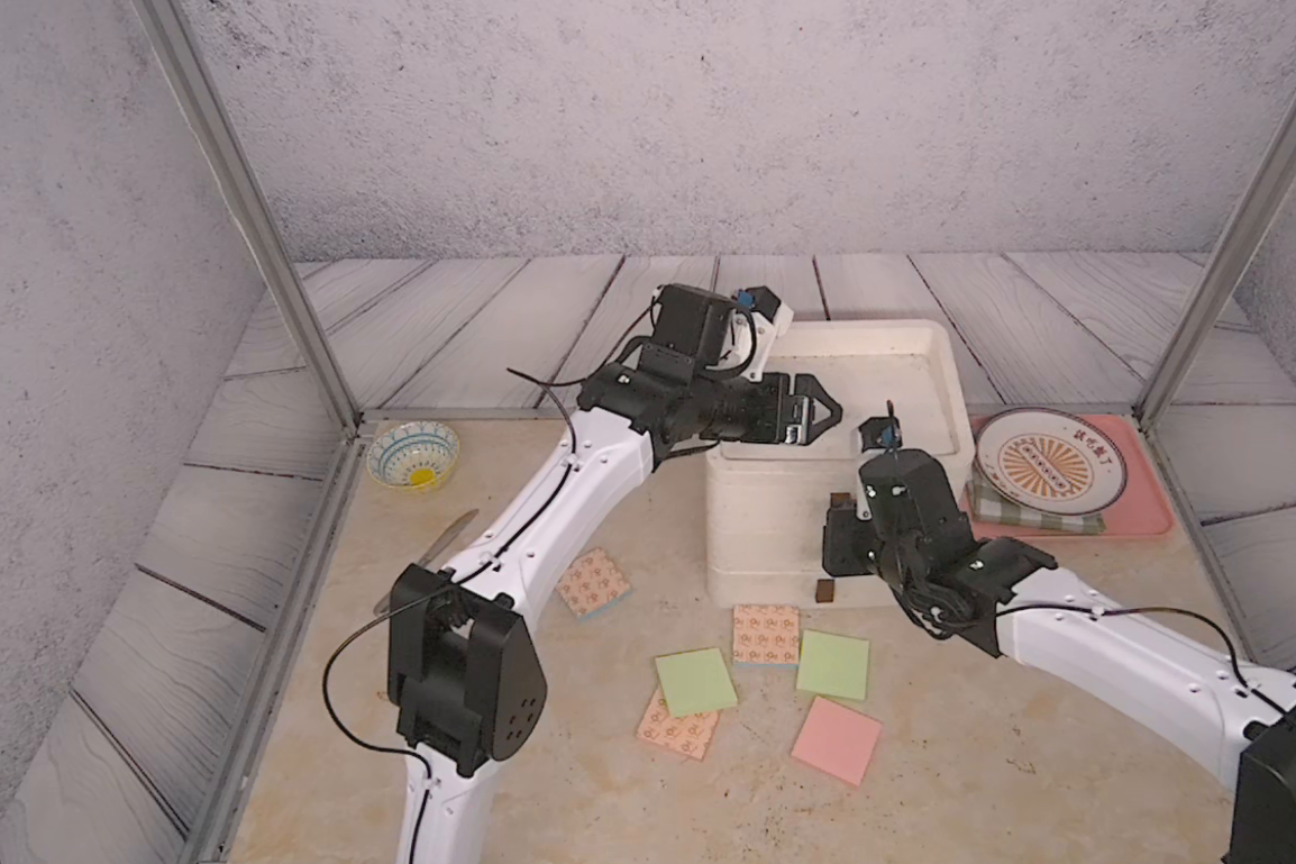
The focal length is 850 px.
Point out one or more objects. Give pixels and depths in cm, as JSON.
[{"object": "white patterned plate", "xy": [1061, 462], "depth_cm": 116.1}, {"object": "small patterned bowl", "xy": [414, 456], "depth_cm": 117.4}]
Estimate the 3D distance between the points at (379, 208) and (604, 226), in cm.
27.4
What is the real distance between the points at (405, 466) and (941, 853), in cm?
81.9
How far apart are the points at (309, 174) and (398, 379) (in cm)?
32.1
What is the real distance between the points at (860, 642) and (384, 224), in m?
0.769
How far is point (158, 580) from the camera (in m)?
0.851
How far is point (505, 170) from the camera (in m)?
0.998
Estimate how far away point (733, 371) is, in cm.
76.0
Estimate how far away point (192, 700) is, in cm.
90.5
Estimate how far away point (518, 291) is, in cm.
112.1
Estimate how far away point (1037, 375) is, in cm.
124.0
